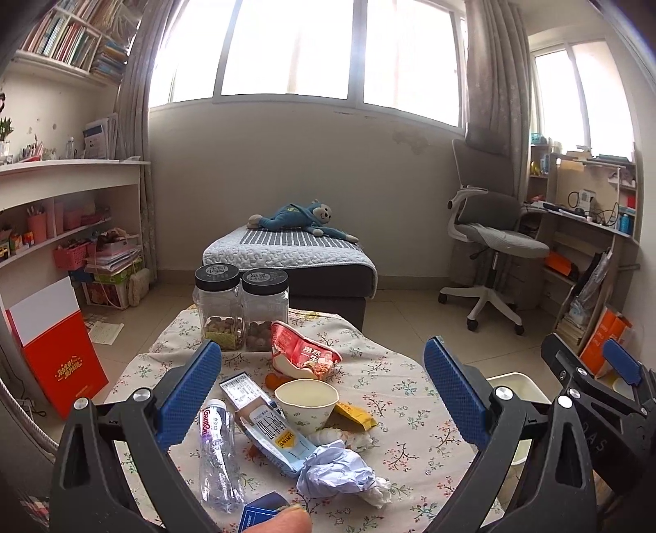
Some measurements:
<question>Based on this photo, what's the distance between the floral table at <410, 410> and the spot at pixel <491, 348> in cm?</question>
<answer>85.9cm</answer>
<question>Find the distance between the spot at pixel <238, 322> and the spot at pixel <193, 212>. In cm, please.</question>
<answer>103.9cm</answer>
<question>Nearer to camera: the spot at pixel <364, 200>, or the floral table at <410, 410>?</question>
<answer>the floral table at <410, 410></answer>
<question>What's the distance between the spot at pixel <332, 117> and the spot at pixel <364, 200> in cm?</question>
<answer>50.2cm</answer>
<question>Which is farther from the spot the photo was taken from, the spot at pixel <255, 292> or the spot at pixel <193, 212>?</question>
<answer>the spot at pixel <193, 212></answer>
